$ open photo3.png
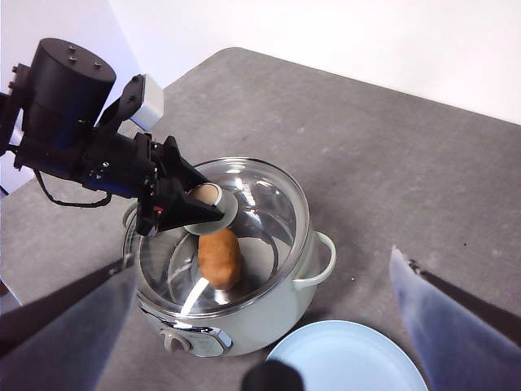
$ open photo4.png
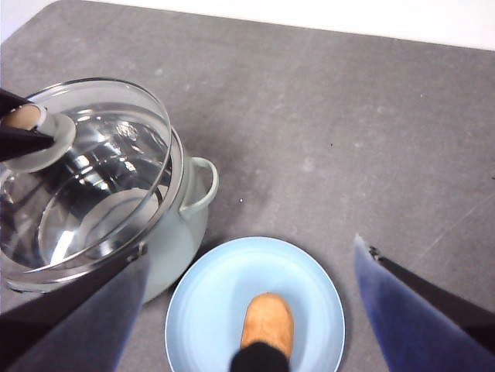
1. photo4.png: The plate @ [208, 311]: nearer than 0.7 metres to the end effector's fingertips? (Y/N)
Y.
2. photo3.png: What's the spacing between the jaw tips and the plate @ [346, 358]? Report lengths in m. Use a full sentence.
The plate @ [346, 358] sits 0.379 metres from the gripper's fingertips.
